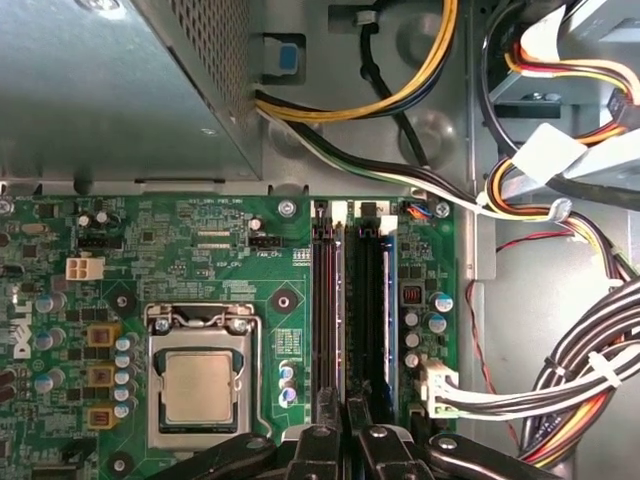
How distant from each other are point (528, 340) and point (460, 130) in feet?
0.369

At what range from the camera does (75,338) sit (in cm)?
18.3

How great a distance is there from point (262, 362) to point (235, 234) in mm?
60

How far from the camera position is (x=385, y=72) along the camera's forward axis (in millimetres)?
200

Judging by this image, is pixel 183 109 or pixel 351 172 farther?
pixel 351 172

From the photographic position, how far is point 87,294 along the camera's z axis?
0.183 metres

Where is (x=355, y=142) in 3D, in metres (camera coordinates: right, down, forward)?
(0.018, -0.052, 0.198)

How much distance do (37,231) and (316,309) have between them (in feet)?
0.444

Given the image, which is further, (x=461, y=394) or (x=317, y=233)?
(x=317, y=233)

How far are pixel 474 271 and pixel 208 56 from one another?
6.01 inches

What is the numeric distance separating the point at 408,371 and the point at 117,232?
0.148 metres

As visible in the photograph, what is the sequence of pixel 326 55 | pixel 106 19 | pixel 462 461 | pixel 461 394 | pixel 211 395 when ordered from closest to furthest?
pixel 106 19 → pixel 462 461 → pixel 461 394 → pixel 211 395 → pixel 326 55

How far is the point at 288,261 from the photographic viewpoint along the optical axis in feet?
0.609

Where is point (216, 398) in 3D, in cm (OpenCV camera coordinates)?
(-4.6, 6.9, 17.7)

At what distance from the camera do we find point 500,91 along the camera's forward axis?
0.181m

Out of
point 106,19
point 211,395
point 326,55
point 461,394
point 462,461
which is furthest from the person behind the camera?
point 326,55

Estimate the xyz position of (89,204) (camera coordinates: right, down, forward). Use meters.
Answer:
(-0.108, -0.019, 0.186)

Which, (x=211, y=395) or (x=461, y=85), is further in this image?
(x=461, y=85)

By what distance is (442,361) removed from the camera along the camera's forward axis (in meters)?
0.180

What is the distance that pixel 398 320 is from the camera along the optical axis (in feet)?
0.587

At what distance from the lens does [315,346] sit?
0.178 meters

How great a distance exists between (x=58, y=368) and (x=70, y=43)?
0.543 feet

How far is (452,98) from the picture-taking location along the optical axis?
0.656ft
